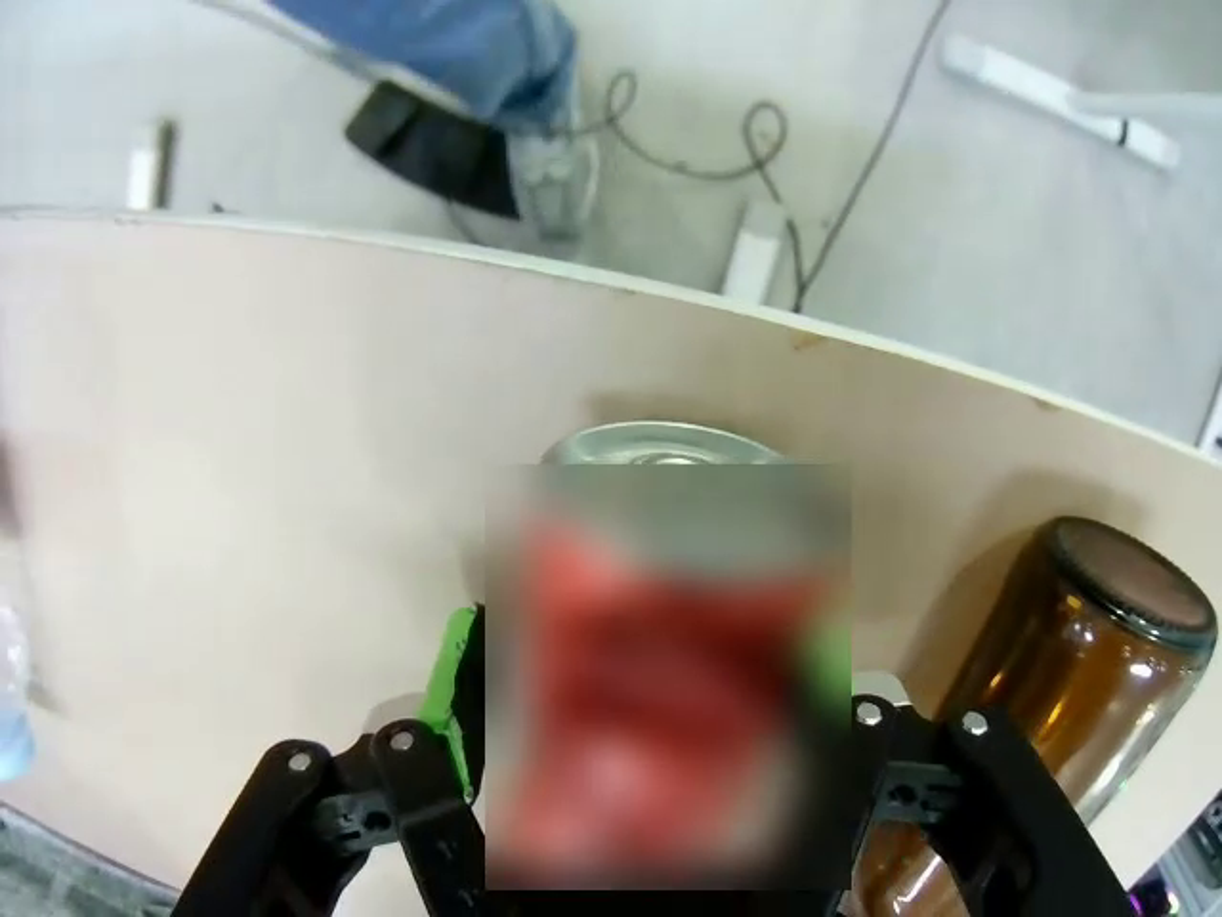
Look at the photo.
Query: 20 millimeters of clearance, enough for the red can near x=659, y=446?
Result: No
